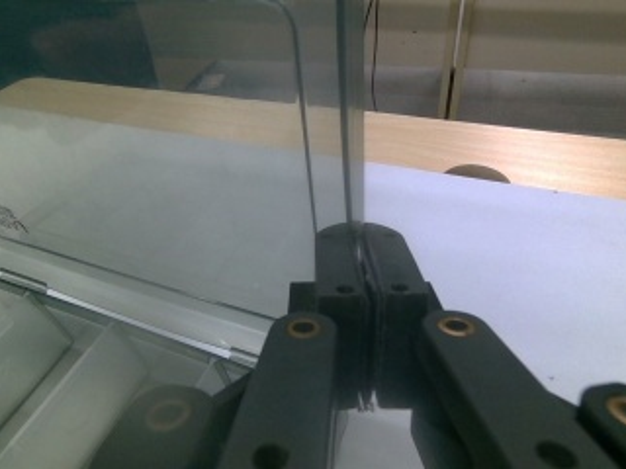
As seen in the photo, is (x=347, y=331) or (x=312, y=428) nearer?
(x=312, y=428)

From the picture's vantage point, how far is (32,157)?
0.546 ft

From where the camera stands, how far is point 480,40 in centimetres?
123.8

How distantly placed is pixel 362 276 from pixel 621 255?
0.659 ft

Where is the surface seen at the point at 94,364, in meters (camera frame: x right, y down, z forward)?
(-0.083, 0.049, 0.162)

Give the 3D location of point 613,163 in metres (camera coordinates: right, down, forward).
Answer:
(0.220, -0.052, 0.307)

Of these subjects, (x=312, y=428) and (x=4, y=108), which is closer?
(x=312, y=428)

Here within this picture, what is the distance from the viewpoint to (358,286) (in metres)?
0.083

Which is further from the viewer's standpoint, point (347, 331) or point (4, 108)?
point (4, 108)

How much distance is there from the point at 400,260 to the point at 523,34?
137.2cm

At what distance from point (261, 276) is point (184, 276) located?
0.131 feet

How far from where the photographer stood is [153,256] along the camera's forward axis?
0.177m

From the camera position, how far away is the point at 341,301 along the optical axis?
80mm

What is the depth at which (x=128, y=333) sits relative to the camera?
175 mm

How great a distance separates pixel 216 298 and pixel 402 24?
1.307m

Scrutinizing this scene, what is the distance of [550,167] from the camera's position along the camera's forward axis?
0.310 m

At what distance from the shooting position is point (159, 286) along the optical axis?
0.187 meters

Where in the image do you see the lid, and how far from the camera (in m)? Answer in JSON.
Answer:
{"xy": [149, 196], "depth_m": 0.152}
